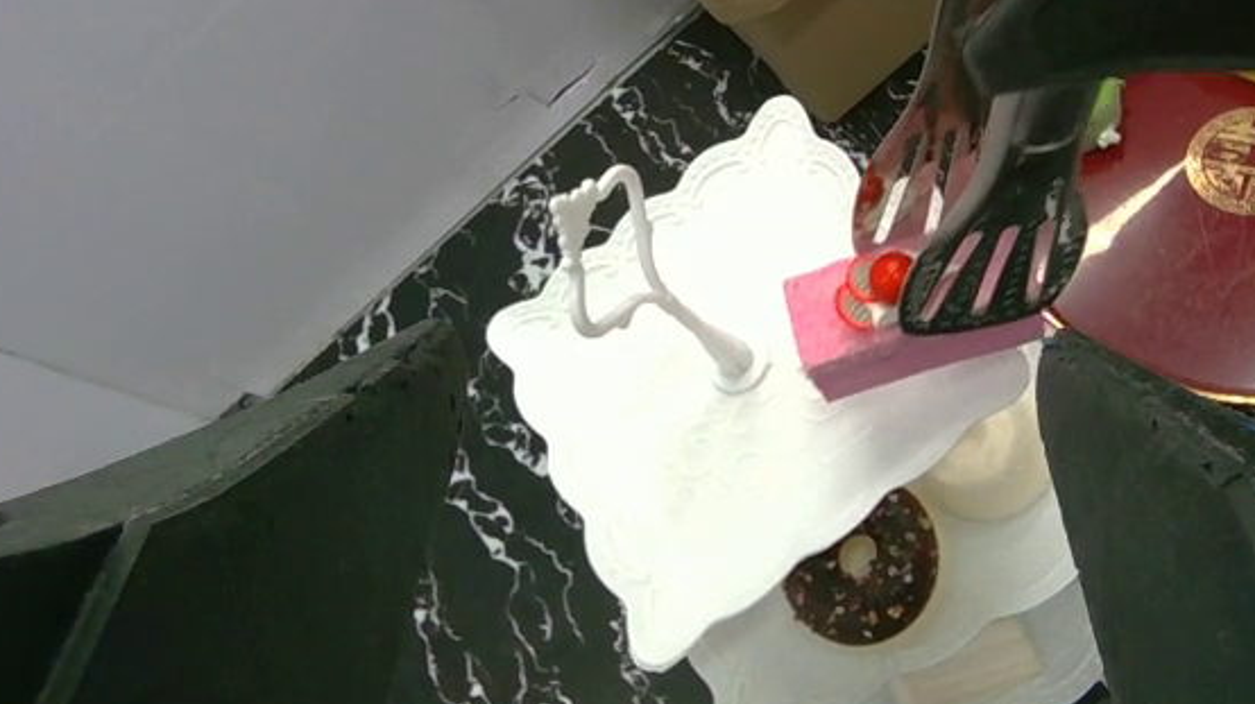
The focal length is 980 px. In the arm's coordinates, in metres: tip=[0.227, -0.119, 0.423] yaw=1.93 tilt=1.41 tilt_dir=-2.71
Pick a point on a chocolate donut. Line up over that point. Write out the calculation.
Chocolate donut: pixel (857, 587)
Where the gripper would land: (1023, 601)
Error right in the picture ≈ -0.061 m
Error up in the picture ≈ 0.007 m
Picture right, in the arm's axes = (cos(yaw), sin(yaw)) = (cos(1.93), sin(1.93)) = (-0.352, 0.936)
Picture up, in the arm's axes = (-sin(yaw), cos(yaw)) = (-0.936, -0.352)
Move = error right × picture right + error up × picture up = -0.061 × (-0.352, 0.936) + 0.007 × (-0.936, -0.352) = (0.015, -0.060) m
Goal = tip + move = (0.227, -0.119) + (0.015, -0.060) = (0.242, -0.179) m
Length of the move = √(0.015² + (-0.060)²) = 0.062 m
Lined up before the move (within 0.02 m)? 0.062 ≥ 0.02, so no
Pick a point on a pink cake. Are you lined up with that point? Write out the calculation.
Pink cake: pixel (857, 361)
Where the gripper would land: (1023, 601)
Error right in the picture ≈ -0.016 m
Error up in the picture ≈ 0.041 m
Picture right, in the arm's axes = (cos(yaw), sin(yaw)) = (cos(1.93), sin(1.93)) = (-0.352, 0.936)
Picture up, in the arm's axes = (-sin(yaw), cos(yaw)) = (-0.936, -0.352)
Move = error right × picture right + error up × picture up = -0.016 × (-0.352, 0.936) + 0.041 × (-0.936, -0.352) = (-0.033, -0.029) m
Goal = tip + move = (0.227, -0.119) + (-0.033, -0.029) = (0.194, -0.148) m
Length of the move = √((-0.033)² + (-0.029)²) = 0.044 m
Lined up (within 0.02 m)? 0.044 ≥ 0.02, so no
